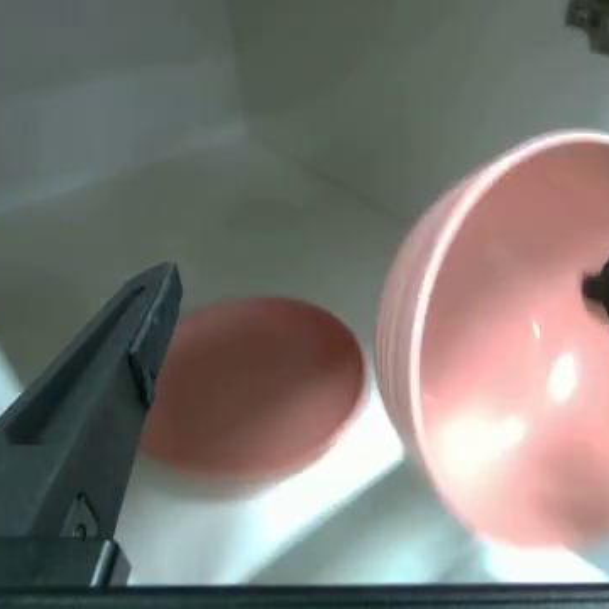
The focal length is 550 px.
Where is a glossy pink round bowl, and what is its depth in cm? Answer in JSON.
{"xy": [520, 415], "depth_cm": 24.9}
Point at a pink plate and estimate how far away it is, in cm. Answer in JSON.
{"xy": [261, 379], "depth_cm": 40.0}
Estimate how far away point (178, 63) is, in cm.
62.8
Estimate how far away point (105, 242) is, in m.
0.567
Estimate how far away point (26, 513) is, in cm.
6.8
